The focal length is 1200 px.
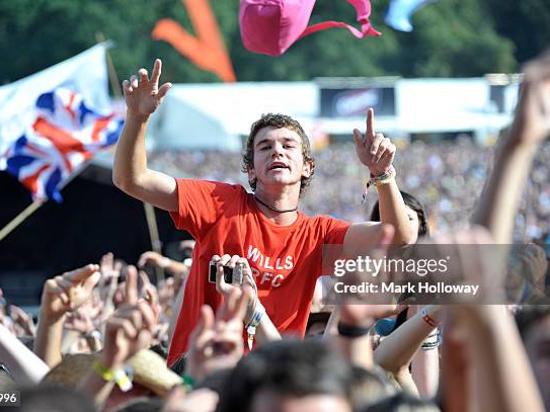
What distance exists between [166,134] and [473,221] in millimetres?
37347

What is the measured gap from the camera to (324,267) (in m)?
3.90

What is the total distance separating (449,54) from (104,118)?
56.4 m

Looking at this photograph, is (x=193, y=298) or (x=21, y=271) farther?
(x=21, y=271)

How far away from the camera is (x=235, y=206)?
393 centimetres

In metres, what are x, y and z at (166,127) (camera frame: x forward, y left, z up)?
(39.19, 3.55, 2.59)

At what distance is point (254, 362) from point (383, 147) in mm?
1737

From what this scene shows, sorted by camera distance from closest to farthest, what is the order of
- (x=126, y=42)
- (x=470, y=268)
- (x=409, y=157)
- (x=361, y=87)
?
(x=470, y=268) < (x=409, y=157) < (x=361, y=87) < (x=126, y=42)

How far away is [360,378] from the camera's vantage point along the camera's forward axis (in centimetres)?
233

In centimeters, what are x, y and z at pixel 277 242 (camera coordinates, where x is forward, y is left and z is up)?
(386, -1, -12)

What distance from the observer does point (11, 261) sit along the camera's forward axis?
13003 mm

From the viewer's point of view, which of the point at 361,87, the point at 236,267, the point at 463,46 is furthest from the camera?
the point at 463,46

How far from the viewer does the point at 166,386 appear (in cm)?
272

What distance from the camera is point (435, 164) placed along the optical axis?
108 ft

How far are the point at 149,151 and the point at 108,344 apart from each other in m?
31.1

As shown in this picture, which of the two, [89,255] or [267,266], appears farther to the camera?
[89,255]

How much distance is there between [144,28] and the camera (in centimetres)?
5452

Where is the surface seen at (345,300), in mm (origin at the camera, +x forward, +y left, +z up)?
(2861, -169, -225)

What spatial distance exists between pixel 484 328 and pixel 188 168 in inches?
1137

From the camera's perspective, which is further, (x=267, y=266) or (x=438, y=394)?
(x=267, y=266)

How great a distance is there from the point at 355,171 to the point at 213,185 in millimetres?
27905

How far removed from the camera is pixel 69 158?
373 inches

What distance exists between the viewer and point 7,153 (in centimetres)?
951
